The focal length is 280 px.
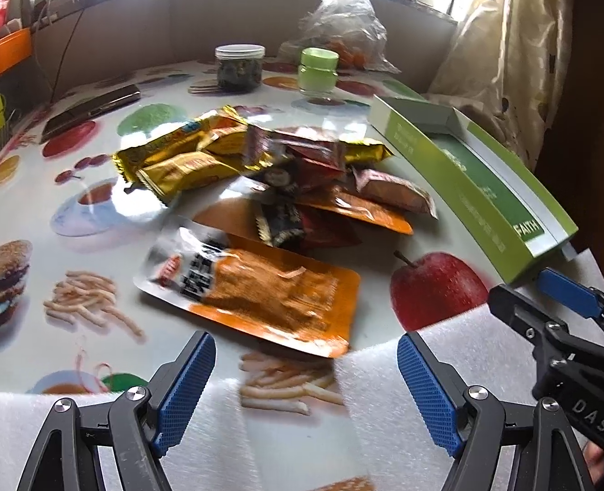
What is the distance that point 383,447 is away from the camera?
0.100 m

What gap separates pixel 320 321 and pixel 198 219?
10.2 cm

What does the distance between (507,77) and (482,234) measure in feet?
2.012

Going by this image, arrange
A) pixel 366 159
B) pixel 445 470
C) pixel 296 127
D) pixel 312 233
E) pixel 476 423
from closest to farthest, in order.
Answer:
pixel 476 423 → pixel 445 470 → pixel 312 233 → pixel 366 159 → pixel 296 127

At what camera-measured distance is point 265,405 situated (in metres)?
0.111

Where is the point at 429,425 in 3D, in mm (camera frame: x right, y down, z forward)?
(41, 57, 70)

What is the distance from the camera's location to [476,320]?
145 mm

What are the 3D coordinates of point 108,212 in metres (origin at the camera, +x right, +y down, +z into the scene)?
(-0.144, -0.027, 0.172)

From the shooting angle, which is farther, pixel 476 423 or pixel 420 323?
pixel 420 323

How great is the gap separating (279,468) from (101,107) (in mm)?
439

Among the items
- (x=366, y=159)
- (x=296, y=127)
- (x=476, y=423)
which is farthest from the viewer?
(x=296, y=127)

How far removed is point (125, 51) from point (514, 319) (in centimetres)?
73.2

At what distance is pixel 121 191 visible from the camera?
0.188 metres

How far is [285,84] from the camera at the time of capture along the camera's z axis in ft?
1.226

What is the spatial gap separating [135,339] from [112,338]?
15 millimetres

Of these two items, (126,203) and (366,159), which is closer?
(126,203)

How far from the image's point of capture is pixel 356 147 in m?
0.225

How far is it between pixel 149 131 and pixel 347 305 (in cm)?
26.4

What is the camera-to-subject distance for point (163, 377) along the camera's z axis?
0.245 feet

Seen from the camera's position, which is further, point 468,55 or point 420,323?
point 468,55

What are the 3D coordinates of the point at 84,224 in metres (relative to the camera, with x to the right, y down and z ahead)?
(-0.161, -0.019, 0.163)

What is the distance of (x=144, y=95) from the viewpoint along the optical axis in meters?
0.325

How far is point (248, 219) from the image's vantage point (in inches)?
7.11
